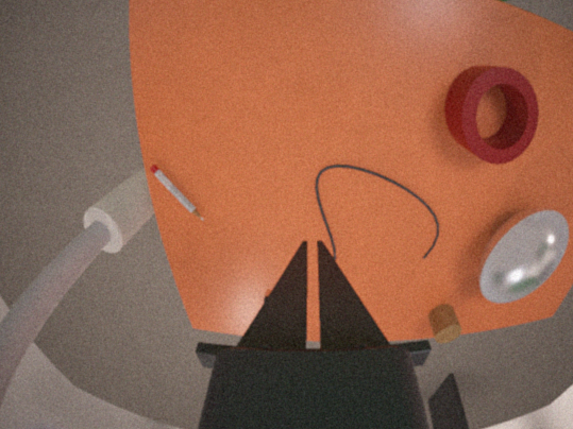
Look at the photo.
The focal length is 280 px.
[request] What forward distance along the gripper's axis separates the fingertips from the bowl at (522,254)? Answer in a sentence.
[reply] The forward offset of the bowl from the gripper's fingertips along the gripper's pointing direction is 0.164 metres.
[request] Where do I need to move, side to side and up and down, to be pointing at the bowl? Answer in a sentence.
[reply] In the plane perpendicular to the gripper's axis, the tool must move to align with the bowl by 0.368 metres right and 0.154 metres down.
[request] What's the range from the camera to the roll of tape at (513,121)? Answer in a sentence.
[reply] Along the camera's viewing axis, the roll of tape is 0.274 metres out.
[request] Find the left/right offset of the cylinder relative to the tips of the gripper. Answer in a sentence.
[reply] The lateral shift required before the jaws line up with the cylinder is 0.229 metres right.
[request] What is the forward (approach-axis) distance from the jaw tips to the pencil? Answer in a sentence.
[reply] Ignoring sideways offset, the pencil is ahead of the fingertips along the gripper's pointing direction by 0.182 metres.
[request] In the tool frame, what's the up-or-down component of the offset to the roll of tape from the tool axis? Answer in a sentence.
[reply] The up/down move of the end effector in its own frame that lines it up with the roll of tape is 0.064 metres up.
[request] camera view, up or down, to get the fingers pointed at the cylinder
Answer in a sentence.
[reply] To point right at the cylinder, the image-frame shift for the gripper is down.
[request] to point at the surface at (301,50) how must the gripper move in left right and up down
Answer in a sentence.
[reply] In the plane perpendicular to the gripper's axis, the tool must move to align with the surface at (301,50) by 0.011 metres left and 0.121 metres up.
